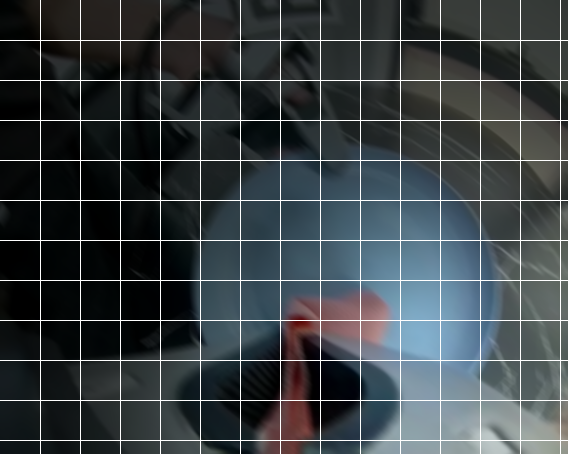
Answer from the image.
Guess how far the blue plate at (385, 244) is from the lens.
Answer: 0.139m
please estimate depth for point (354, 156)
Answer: 0.176m
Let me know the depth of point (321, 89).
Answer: 0.115m
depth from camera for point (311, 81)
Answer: 0.111m
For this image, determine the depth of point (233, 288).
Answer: 0.137m
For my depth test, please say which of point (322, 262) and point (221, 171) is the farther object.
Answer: Point (221, 171)
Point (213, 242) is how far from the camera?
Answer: 0.155m
